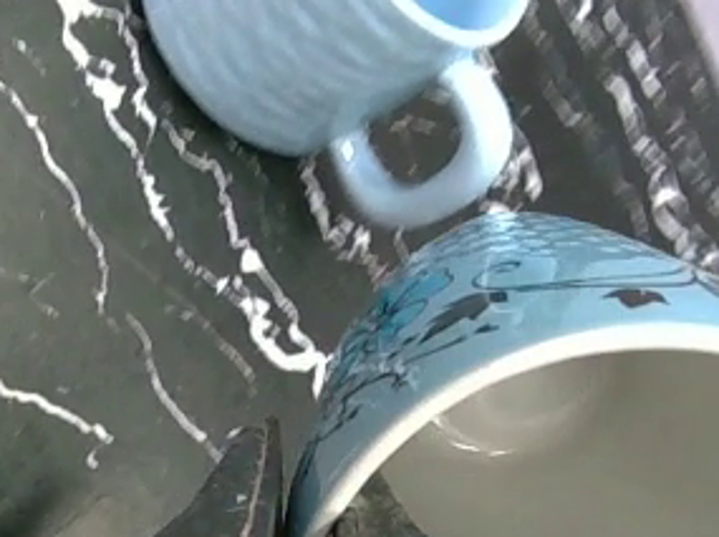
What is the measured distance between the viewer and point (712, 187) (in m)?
0.568

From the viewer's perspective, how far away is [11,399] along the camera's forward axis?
0.847 feet

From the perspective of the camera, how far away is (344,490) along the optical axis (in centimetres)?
10.7

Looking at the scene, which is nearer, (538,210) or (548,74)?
(538,210)

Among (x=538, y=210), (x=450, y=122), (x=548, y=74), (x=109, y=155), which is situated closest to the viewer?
(x=109, y=155)

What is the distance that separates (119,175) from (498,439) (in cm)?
16.2

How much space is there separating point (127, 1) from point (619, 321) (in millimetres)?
251

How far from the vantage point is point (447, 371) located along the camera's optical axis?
10.9 centimetres

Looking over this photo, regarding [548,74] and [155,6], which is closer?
[155,6]

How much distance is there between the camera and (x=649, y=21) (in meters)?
0.561

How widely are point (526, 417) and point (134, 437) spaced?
0.450 feet

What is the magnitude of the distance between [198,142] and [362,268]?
0.251 feet

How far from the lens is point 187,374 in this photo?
29.8cm

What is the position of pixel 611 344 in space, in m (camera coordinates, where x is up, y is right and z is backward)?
(-0.008, 0.026, -0.104)

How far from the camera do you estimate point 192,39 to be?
1.006 feet

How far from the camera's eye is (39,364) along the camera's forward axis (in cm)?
26.6

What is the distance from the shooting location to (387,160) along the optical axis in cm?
38.4

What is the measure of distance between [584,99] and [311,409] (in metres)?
0.245

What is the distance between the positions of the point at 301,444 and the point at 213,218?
3.11 inches

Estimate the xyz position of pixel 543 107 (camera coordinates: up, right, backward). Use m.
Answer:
(0.074, 0.085, -0.467)

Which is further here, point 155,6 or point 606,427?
point 155,6

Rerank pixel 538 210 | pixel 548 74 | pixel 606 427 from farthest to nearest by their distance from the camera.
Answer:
pixel 548 74
pixel 538 210
pixel 606 427

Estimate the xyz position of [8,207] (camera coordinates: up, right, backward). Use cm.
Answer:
(1.7, -9.7, -27.2)
